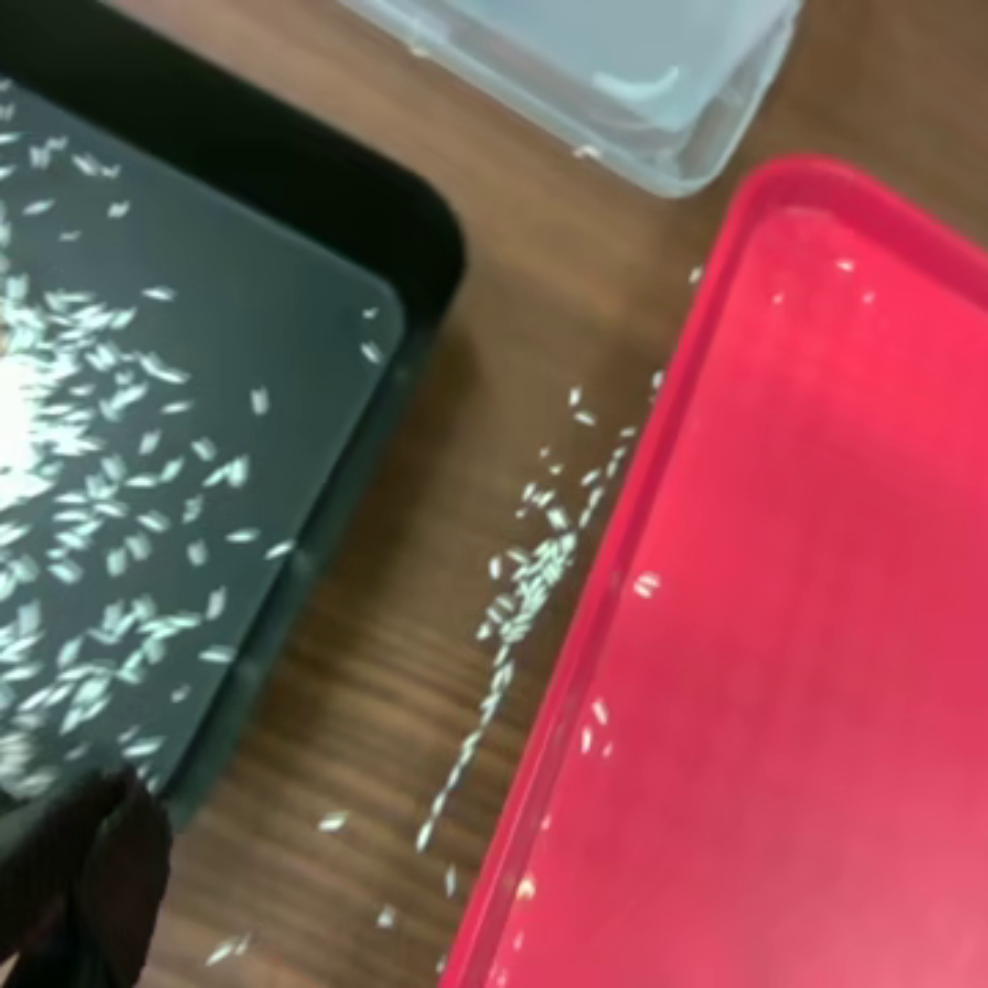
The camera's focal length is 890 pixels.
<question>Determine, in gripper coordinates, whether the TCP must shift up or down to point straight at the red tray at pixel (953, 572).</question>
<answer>To aim directly at the red tray at pixel (953, 572), the end effector must shift, in its own frame, down.</answer>
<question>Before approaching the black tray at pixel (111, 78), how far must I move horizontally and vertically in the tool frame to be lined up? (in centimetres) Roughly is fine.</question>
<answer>Aligning the claw with the black tray at pixel (111, 78) in the gripper frame takes 13 centimetres to the left and 7 centimetres up.</answer>
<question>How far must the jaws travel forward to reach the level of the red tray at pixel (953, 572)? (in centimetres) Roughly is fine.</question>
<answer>Only counting the approach direction, the red tray at pixel (953, 572) is forward of the fingertip plane by 21 centimetres.</answer>
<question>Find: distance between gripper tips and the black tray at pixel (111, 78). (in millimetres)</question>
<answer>From the end effector fingertips to the black tray at pixel (111, 78) it is 254 millimetres.</answer>
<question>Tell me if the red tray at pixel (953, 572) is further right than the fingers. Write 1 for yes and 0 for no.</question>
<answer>1</answer>
